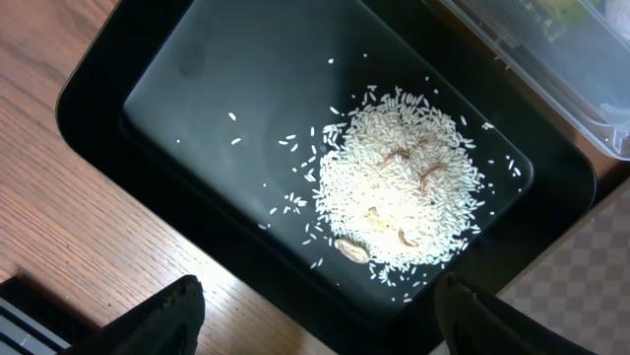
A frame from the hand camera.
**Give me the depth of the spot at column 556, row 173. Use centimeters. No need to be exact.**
About 20 cm.

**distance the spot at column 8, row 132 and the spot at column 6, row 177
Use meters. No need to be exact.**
Roughly 0.03 m in a straight line.

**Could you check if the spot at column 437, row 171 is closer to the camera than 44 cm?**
yes

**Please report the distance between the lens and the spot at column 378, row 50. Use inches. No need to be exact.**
Maybe 8 in.

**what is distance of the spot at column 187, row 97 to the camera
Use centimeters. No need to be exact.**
Roughly 21 cm.

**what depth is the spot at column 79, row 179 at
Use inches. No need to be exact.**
Estimated at 9 in.

